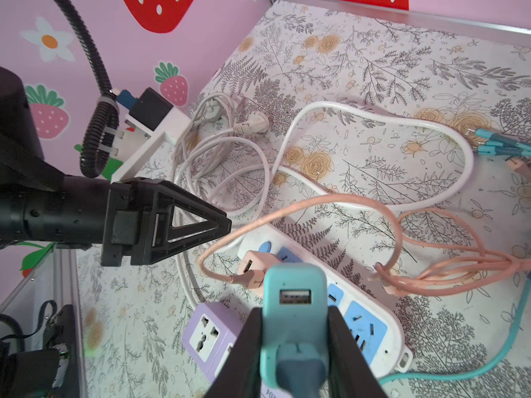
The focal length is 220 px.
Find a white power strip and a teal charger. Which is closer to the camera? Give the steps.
White power strip: at (388, 354), depth ≈ 17.8 cm
Teal charger: at (295, 358), depth ≈ 7.6 cm
Depths: 7.6 < 17.8
Answer: teal charger
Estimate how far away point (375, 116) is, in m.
0.263
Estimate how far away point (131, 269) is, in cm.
39.6
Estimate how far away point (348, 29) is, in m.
0.374
